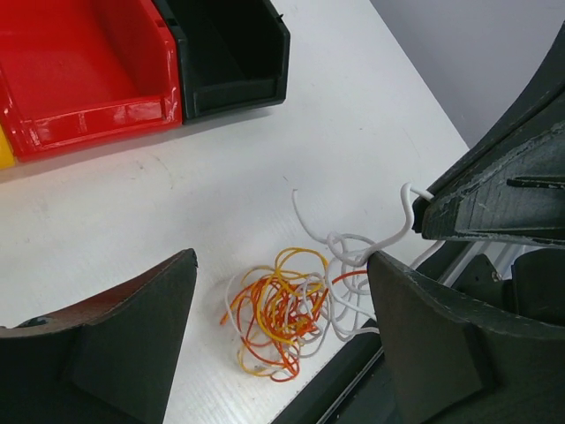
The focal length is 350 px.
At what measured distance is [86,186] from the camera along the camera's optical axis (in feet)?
0.87

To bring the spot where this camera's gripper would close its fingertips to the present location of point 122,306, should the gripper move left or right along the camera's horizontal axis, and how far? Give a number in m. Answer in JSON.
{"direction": "left", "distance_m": 0.039}

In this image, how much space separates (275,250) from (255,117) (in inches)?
5.76

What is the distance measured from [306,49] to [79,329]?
0.47 meters

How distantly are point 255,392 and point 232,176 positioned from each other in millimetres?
190

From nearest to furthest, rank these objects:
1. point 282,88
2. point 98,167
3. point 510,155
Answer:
point 510,155 → point 98,167 → point 282,88

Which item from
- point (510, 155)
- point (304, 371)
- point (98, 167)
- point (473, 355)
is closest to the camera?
point (473, 355)

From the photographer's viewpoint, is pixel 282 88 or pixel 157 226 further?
pixel 282 88

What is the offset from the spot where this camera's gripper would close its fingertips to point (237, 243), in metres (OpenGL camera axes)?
(-0.041, -0.006, -0.161)

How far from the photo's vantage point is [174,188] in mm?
299

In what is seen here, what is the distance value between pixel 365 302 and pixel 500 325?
0.30 meters

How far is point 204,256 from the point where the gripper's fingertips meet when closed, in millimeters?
157

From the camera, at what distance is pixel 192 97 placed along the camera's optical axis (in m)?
0.29

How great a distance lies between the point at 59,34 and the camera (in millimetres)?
292

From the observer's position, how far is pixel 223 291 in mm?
289

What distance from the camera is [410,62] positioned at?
0.64 m

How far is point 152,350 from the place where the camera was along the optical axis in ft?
0.33

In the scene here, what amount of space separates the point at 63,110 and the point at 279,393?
0.27 metres

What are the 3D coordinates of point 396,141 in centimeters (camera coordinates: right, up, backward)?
(15.7, 10.6, -48.5)

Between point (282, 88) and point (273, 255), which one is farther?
point (282, 88)

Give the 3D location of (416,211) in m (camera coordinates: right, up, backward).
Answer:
(0.051, 0.002, -0.134)

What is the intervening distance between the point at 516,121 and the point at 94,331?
0.15 metres

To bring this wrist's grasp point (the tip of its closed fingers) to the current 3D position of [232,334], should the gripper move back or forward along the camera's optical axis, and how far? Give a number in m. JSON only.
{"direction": "forward", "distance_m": 0.131}

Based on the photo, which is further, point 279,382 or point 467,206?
point 279,382

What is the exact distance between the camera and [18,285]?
0.730 feet

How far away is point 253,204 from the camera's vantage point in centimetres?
33.3

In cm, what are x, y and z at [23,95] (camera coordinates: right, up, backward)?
(-19.8, 9.2, -26.0)
